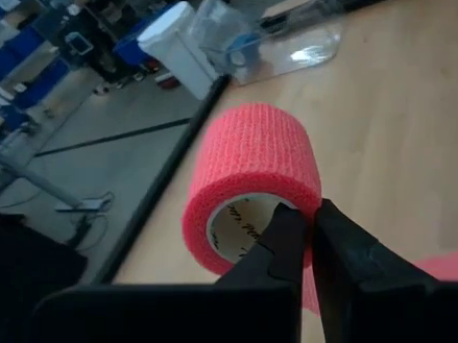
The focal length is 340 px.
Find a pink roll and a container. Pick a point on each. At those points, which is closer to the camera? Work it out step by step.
Pink roll: at (256, 167), depth ≈ 9.4 cm
Container: at (165, 41), depth ≈ 229.7 cm
Comparison: 9.4 < 229.7
Closer to the camera: pink roll
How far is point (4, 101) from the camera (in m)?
4.558
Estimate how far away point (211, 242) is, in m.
0.103
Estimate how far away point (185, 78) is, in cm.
257.3
